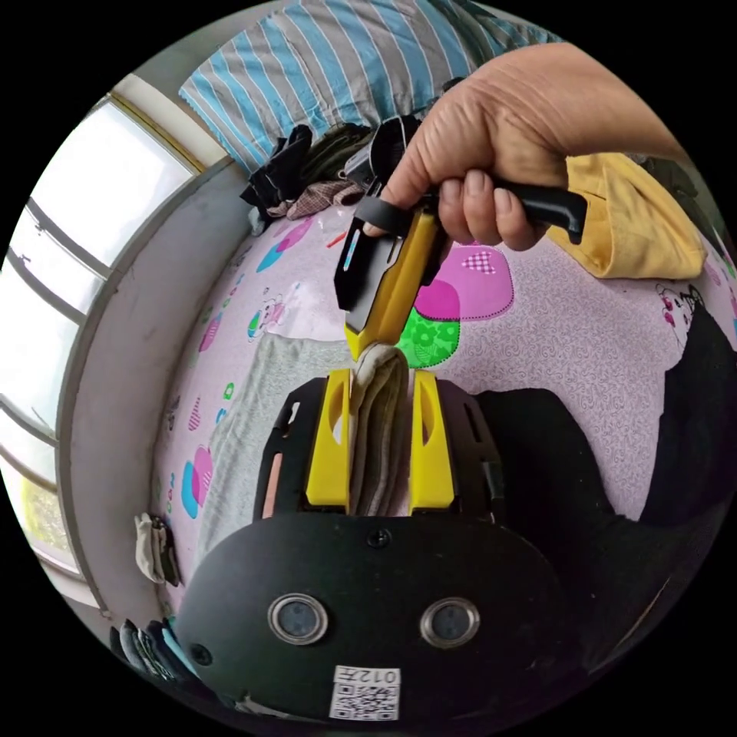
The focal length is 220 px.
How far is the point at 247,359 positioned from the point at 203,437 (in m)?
0.266

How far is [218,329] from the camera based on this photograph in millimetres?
664

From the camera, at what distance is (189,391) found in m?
0.629

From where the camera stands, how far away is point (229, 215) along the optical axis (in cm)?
92.5

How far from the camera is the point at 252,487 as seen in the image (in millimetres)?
306

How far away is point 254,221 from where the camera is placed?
0.885 meters

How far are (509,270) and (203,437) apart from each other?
0.776m

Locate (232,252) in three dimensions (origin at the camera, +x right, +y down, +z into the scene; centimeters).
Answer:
(-83.0, -72.4, 101.7)

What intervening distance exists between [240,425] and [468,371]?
0.403 m

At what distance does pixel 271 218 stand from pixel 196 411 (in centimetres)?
96.8

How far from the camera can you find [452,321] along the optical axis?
0.278 m

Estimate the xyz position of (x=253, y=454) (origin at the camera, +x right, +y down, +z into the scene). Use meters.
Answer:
(-0.205, 0.141, 0.330)

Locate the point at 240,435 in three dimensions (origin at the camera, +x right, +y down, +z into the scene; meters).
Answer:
(-0.249, 0.117, 0.360)

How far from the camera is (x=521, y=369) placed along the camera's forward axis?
21.6cm

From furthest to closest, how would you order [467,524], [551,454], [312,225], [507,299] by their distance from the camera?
[312,225] > [507,299] > [551,454] > [467,524]

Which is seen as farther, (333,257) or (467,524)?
(333,257)

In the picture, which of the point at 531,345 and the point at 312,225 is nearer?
the point at 531,345

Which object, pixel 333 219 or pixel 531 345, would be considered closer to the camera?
pixel 531 345

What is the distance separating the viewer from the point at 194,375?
25.51 inches

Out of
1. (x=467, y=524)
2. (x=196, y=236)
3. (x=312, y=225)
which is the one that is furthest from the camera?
(x=196, y=236)

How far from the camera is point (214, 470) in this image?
34.4 cm

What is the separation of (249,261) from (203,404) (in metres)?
0.649

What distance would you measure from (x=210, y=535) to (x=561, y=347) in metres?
0.679
